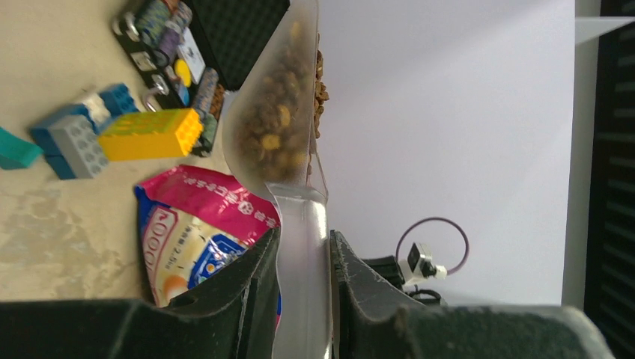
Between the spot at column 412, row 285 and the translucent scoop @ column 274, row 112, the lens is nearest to the translucent scoop @ column 274, row 112.
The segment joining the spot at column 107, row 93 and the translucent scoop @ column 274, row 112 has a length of 38 cm.
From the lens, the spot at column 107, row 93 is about 40 cm away.
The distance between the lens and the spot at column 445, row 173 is 89 cm.
